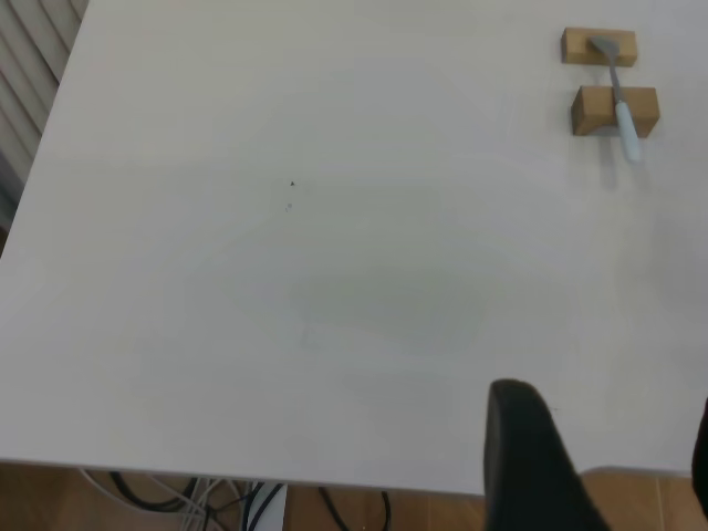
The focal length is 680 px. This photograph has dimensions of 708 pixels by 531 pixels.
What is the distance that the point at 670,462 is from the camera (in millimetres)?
448

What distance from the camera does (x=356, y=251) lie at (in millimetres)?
516

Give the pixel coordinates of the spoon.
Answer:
(617,95)

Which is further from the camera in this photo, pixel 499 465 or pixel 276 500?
pixel 276 500

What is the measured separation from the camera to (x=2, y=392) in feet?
1.537

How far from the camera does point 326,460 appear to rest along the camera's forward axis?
0.448 metres

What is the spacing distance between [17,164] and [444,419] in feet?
1.766

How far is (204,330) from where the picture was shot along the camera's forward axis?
488 millimetres

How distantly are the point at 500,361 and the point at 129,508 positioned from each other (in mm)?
1023

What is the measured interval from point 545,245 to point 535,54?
0.191 meters

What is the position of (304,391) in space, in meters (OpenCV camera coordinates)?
(-0.039, 0.081, 0.468)

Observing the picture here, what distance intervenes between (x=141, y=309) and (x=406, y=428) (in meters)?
0.210

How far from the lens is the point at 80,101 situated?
0.579m

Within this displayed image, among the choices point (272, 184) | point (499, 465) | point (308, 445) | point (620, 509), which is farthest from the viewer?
point (620, 509)

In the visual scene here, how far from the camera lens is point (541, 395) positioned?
46.7 cm

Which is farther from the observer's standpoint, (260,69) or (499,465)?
(260,69)

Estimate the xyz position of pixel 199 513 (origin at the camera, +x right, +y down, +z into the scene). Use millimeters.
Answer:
(-299, 445, 1263)

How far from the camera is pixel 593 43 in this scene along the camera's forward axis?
589 mm
